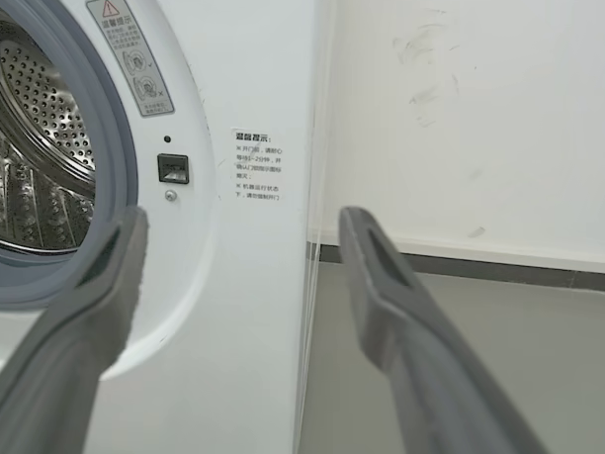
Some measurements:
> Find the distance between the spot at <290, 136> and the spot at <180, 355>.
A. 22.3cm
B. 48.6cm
A
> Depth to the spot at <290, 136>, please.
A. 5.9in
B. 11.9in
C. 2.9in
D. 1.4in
B
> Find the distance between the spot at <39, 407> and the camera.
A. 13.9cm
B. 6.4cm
B
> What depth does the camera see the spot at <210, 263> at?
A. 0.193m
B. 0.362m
B
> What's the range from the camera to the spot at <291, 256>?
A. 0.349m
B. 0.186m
A
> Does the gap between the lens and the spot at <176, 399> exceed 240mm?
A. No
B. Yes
B
